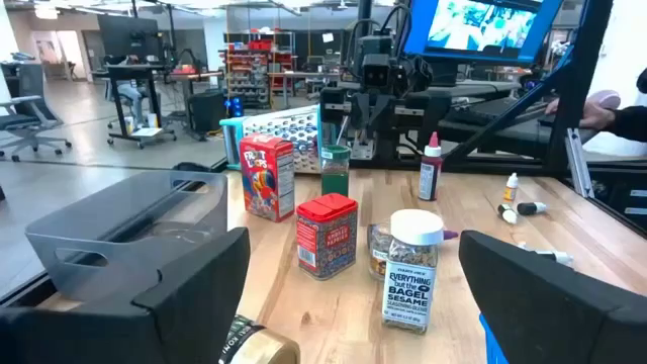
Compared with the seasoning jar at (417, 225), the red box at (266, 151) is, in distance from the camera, farther.
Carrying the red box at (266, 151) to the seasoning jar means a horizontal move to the right in the frame.
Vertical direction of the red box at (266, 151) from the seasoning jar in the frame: up
